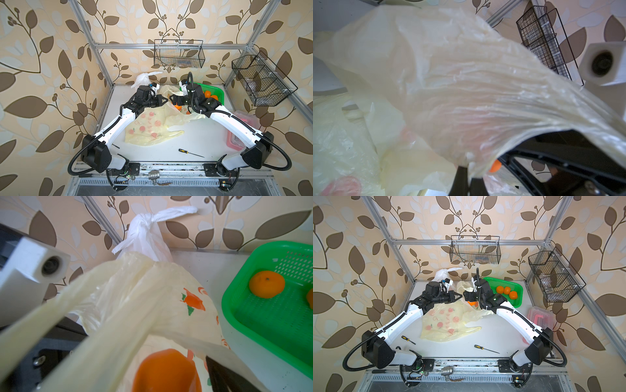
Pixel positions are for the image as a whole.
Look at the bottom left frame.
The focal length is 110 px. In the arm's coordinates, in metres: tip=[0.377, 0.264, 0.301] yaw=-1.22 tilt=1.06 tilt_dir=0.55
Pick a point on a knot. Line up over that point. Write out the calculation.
Knot: at (146, 217)
Where the gripper would land: (191, 362)
Error right in the picture ≈ -0.067 m
Error up in the picture ≈ 0.363 m
Picture right, in the arm's axes = (cos(yaw), sin(yaw)) = (cos(-1.22), sin(-1.22)) = (0.344, -0.939)
Picture up, in the arm's axes = (-sin(yaw), cos(yaw)) = (0.939, 0.344)
Move = error right × picture right + error up × picture up = -0.067 × (0.344, -0.939) + 0.363 × (0.939, 0.344) = (0.318, 0.188) m
Target = tip + move = (0.377, 0.264) + (0.318, 0.188) = (0.695, 0.452) m
Length of the move = √(0.318² + 0.188²) = 0.369 m
Lined up to begin with (within 0.02 m)? 0.369 ≥ 0.02, so no
